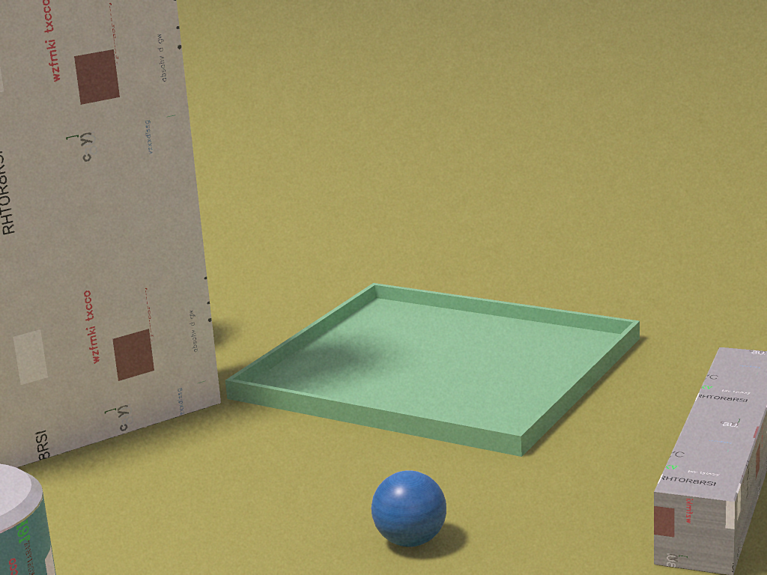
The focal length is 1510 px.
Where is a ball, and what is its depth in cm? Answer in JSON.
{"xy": [409, 508], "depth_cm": 77.6}
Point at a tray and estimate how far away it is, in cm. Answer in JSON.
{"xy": [439, 366], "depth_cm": 101.0}
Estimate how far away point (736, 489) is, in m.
0.75
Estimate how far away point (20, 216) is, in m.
0.87
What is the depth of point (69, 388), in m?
0.92
